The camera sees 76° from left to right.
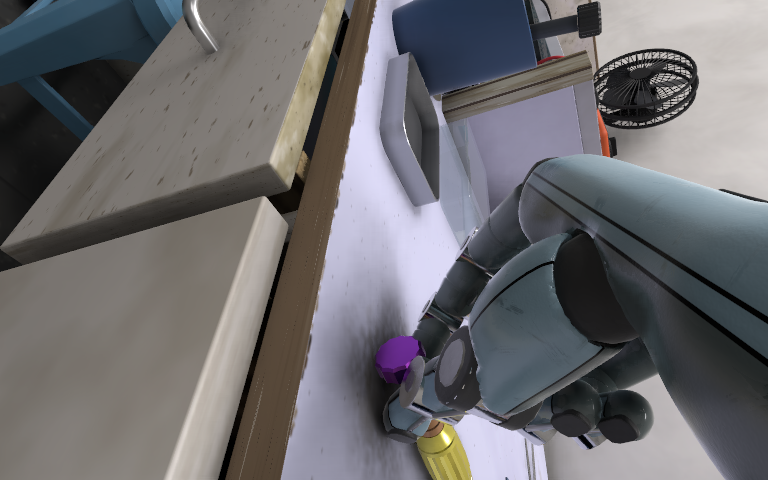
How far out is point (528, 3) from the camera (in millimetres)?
912

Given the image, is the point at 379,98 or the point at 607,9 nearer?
the point at 379,98

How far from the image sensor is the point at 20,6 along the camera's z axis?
908 mm

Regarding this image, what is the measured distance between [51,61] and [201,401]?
72.7 centimetres

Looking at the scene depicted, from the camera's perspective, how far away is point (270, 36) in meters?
0.291

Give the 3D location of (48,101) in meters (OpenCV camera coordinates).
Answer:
(-0.492, -0.203, 0.715)

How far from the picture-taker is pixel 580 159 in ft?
0.433

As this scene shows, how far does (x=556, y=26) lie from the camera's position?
1.006 ft

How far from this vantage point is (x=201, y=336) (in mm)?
144

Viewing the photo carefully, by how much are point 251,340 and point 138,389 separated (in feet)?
0.112

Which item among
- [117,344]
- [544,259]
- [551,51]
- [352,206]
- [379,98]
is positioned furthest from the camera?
[551,51]

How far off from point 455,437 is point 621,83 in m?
0.798

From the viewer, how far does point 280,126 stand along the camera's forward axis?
0.208 m

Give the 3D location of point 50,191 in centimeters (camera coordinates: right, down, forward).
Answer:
(-18.5, -2.7, 27.0)

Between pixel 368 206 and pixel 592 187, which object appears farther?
pixel 368 206

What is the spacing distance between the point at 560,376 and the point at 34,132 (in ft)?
3.433

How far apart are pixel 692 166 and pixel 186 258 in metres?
0.870

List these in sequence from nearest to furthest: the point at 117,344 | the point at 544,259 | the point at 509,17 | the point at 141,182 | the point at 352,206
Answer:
the point at 544,259, the point at 117,344, the point at 352,206, the point at 141,182, the point at 509,17

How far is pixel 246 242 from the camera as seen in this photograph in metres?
0.166

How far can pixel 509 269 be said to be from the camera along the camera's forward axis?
115 millimetres

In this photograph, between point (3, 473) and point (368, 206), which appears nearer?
point (3, 473)

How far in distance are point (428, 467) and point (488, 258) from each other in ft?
0.314

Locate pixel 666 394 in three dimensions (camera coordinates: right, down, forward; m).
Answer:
(0.351, 0.192, 0.606)
